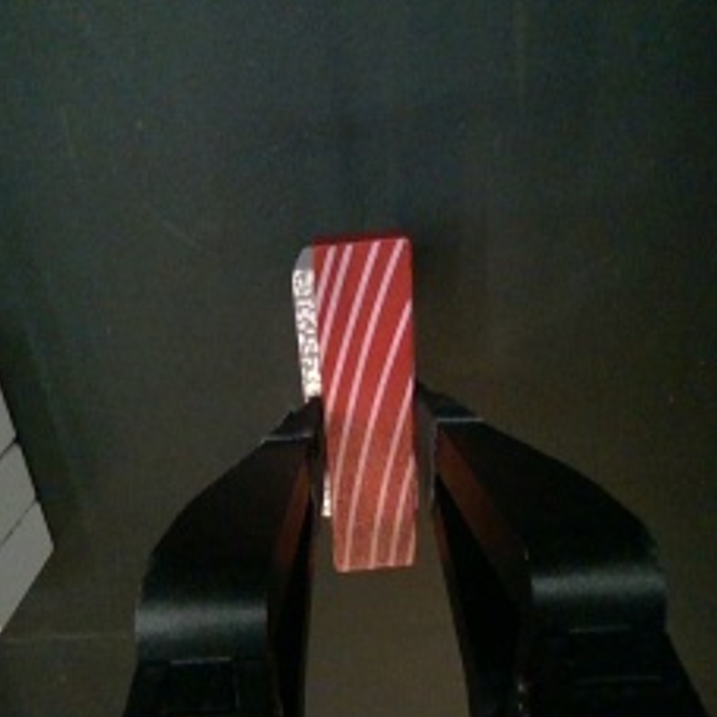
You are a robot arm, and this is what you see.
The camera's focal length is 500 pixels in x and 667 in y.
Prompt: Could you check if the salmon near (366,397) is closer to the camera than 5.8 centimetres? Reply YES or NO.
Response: NO.

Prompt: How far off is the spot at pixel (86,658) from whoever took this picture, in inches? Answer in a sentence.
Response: The spot at pixel (86,658) appears at a camera distance of 9.5 inches.

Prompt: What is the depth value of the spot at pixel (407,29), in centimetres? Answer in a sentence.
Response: Relative to the camera, the spot at pixel (407,29) sits at a depth of 14.6 centimetres.

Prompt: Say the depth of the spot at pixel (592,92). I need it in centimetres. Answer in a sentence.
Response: The spot at pixel (592,92) appears at a camera distance of 14.6 centimetres.

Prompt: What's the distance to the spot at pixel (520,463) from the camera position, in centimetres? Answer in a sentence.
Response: The spot at pixel (520,463) lies at roughly 9.6 centimetres from the camera.

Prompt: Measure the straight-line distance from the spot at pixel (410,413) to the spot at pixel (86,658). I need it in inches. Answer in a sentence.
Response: Measured in 3D, the distance from the spot at pixel (410,413) to the spot at pixel (86,658) is 8.4 inches.

